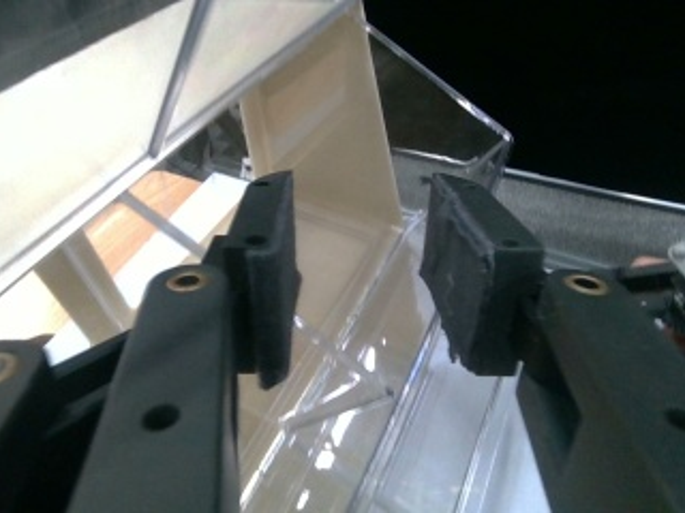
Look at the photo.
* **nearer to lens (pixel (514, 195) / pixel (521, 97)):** pixel (521, 97)
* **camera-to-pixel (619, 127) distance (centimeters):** 117
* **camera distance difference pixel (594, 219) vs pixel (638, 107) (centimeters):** 27
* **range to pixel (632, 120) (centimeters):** 115
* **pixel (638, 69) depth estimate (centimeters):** 105
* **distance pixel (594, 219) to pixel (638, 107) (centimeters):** 36
